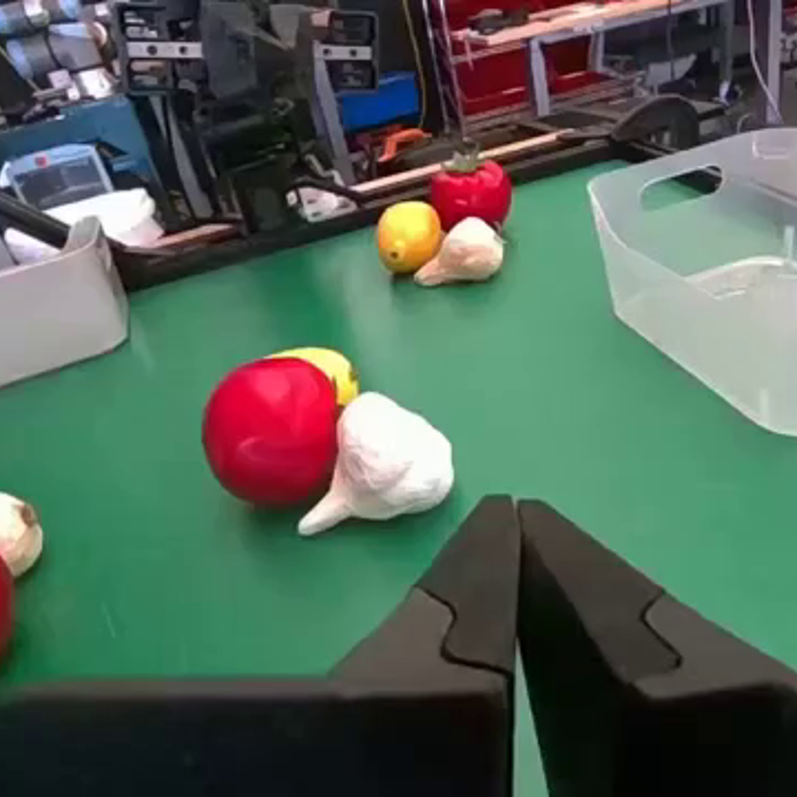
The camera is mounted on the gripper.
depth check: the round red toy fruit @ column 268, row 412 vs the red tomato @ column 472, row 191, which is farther the red tomato
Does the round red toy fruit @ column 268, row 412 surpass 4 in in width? no
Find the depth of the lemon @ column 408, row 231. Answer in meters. 0.554 m
